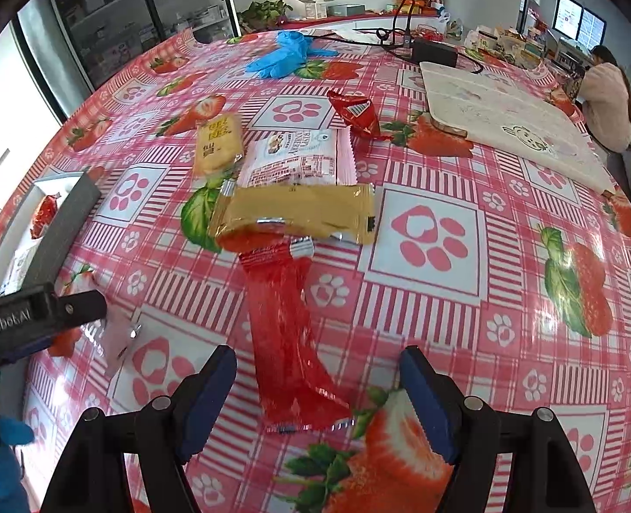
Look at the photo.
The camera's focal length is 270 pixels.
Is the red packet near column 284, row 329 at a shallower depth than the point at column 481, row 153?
Yes.
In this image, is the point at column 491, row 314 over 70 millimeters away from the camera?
Yes.
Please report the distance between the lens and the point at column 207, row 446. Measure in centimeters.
About 10.0 centimeters.
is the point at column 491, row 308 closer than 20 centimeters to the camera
Yes.
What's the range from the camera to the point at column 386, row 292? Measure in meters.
Roughly 0.132 meters from the viewpoint.
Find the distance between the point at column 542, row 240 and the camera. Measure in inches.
Around 5.5 inches.
